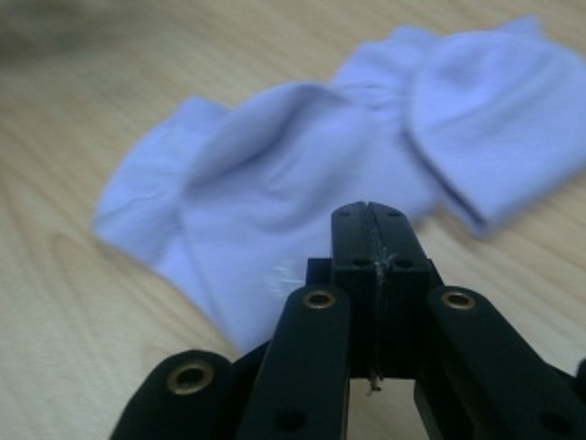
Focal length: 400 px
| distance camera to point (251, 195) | 15.3 cm. |
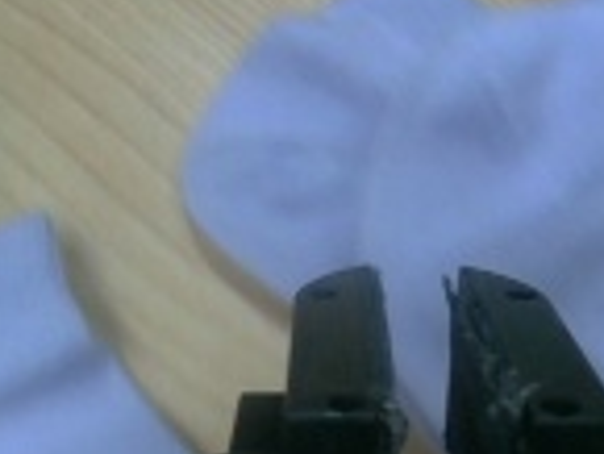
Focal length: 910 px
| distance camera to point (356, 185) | 16.3 cm. |
